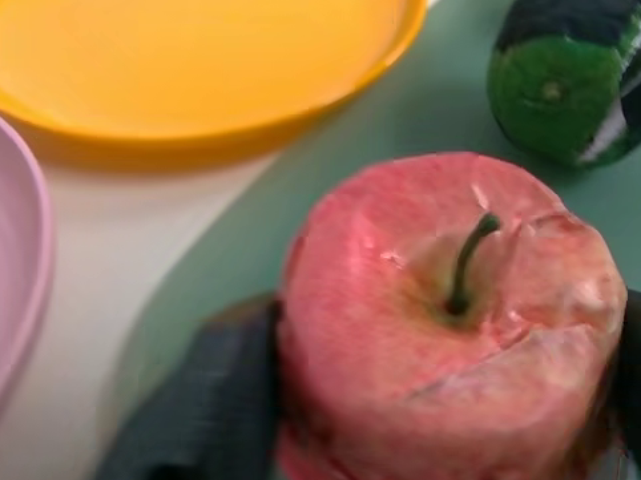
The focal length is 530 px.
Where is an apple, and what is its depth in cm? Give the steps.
Pixel: (454, 303)
Edge pixels: (281, 364), (609, 364)
Apparent span = 609 - 281 = 328 px
Physical span ~ 4.9 cm
Depth = focal length * physical span / apparent span = 530 * 4.9 / 328 = 7.9 cm
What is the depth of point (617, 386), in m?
0.087
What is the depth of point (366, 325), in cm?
7.5
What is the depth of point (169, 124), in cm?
19.8
